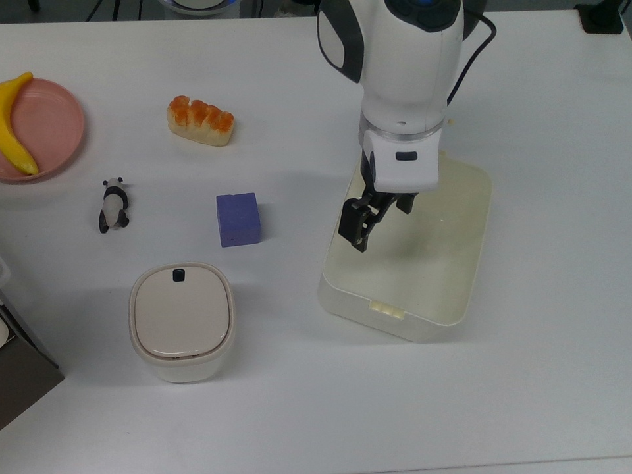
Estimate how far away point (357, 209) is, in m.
0.695
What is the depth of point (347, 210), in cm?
70.6
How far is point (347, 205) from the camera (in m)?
0.703
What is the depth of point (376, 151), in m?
0.610
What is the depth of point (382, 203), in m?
0.720
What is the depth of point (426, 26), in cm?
51.1
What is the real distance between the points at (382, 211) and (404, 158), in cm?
12.8
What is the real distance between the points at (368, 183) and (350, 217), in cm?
4.8
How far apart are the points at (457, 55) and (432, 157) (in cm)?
10.5
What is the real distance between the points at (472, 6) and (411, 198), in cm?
26.0
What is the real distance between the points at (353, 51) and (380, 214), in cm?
21.7
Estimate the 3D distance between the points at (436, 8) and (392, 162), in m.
0.154
